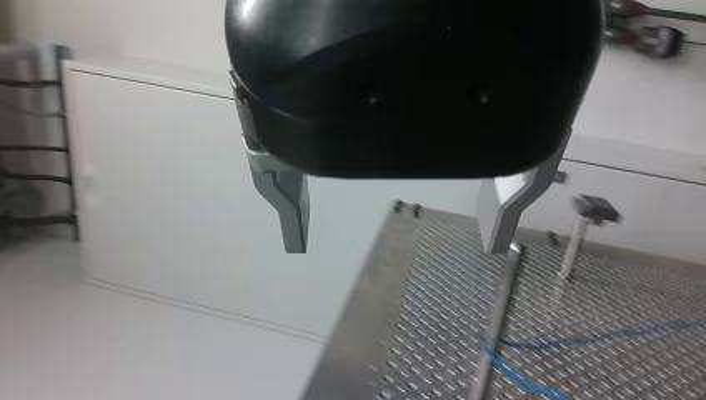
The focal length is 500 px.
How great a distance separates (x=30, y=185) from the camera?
1.810 metres

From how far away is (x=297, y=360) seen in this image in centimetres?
144.4

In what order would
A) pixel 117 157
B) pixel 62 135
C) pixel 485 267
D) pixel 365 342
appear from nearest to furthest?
1. pixel 365 342
2. pixel 485 267
3. pixel 117 157
4. pixel 62 135

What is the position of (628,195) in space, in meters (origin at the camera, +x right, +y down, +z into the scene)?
(0.631, -0.047, 1.189)

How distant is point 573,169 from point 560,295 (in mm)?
668

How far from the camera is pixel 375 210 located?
134.7 centimetres

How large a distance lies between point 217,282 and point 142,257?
25.3 centimetres

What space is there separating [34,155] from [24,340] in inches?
28.04

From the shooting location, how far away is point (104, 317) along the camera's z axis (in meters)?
1.513

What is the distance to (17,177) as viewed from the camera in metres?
1.776

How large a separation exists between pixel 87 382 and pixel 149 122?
0.695 meters

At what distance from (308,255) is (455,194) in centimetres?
45.3

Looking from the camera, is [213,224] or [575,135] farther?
[213,224]

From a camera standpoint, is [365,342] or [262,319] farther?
[262,319]

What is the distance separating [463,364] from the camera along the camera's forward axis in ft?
1.524

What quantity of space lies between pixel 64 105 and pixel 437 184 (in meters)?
1.282

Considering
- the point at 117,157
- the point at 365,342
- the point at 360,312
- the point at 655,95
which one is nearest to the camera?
the point at 365,342

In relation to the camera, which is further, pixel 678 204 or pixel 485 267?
pixel 678 204

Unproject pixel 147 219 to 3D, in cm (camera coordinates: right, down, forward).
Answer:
(-63.5, 1.0, 152.5)

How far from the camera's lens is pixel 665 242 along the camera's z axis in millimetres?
1210

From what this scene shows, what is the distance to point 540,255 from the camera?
28.28 inches

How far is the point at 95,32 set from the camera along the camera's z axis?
1.628 meters

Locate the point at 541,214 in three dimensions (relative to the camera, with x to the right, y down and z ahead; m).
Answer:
(0.451, -0.004, 1.249)
